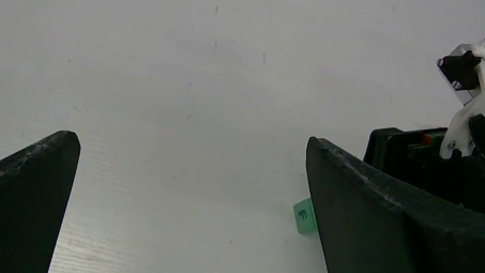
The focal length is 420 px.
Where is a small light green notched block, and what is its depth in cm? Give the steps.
Location: (305, 216)
Edges: (301, 202), (308, 232)
Apparent size = √((308 − 301)² + (232 − 202)²) = 31 px
Physical size ≈ 3.0 cm
Distance = focal length × physical size ÷ apparent size = 420 × 3.0 ÷ 31 = 40.6 cm
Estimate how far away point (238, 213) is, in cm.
42.5
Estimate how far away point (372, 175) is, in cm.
10.4
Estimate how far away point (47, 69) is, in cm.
43.8
